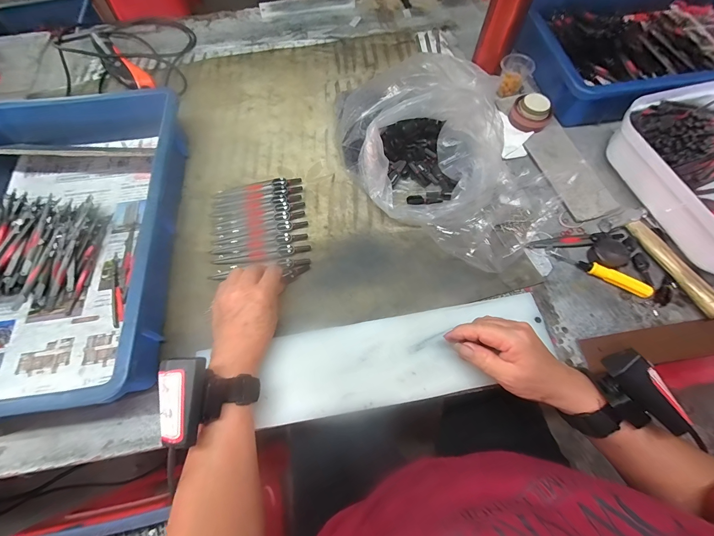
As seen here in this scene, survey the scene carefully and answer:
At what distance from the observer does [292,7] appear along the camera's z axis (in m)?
0.678

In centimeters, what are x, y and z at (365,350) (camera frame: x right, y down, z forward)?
(0.9, 9.4, 36.8)

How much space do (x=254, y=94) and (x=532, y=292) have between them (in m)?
0.550

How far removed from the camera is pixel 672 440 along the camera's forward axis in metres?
0.285

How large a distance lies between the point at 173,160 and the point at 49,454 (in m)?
0.378

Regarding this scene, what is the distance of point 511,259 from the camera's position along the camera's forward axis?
0.417 m

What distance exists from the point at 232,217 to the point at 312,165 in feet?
0.483

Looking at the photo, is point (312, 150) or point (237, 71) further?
point (237, 71)

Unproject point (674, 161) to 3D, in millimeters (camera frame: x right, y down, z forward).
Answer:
(443, -148, 451)

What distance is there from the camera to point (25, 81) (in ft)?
1.964

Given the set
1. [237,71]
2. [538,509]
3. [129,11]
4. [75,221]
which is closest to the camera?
[538,509]

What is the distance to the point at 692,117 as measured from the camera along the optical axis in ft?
1.445

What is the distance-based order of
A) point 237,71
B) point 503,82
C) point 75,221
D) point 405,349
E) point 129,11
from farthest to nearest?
point 129,11, point 237,71, point 503,82, point 75,221, point 405,349

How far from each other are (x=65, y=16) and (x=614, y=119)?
4.688ft

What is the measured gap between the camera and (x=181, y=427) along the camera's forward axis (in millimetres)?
258

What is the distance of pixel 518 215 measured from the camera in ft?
1.473

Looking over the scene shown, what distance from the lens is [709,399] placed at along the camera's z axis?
0.901m

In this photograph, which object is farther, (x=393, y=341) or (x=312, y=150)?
(x=312, y=150)

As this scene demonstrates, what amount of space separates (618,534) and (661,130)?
1.691 ft

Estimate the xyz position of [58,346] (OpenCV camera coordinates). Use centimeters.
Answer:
(-35.6, 9.3, 38.6)

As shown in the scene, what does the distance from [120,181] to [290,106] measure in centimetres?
29.5

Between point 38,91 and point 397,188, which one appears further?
point 38,91

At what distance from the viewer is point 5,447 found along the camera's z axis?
13.59 inches
